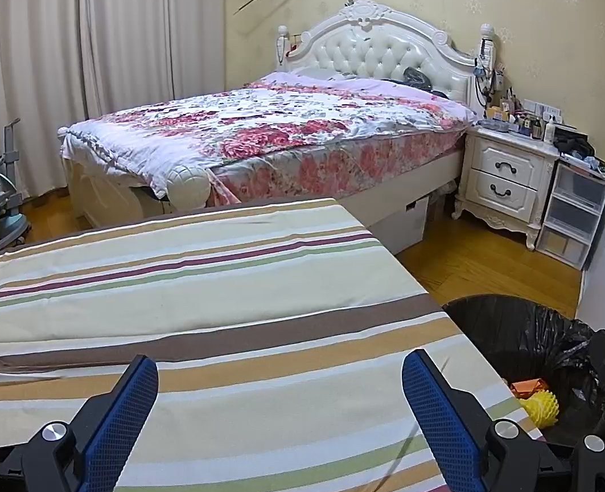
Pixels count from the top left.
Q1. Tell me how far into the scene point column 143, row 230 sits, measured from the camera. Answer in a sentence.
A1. The distance between the lens and point column 143, row 230 is 0.454m.

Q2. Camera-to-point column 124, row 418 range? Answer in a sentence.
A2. Measured from the camera, point column 124, row 418 is 0.078m away.

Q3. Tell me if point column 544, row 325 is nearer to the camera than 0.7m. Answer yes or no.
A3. Yes

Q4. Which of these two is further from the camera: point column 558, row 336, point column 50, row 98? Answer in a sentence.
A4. From the camera's viewpoint, the farther of point column 558, row 336 and point column 50, row 98 is point column 50, row 98.

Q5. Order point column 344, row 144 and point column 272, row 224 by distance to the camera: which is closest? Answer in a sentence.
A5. Between point column 344, row 144 and point column 272, row 224, the lens is nearest to point column 272, row 224.

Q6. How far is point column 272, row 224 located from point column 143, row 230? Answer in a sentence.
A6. Taking depth into account, point column 272, row 224 and point column 143, row 230 are 0.182m apart.

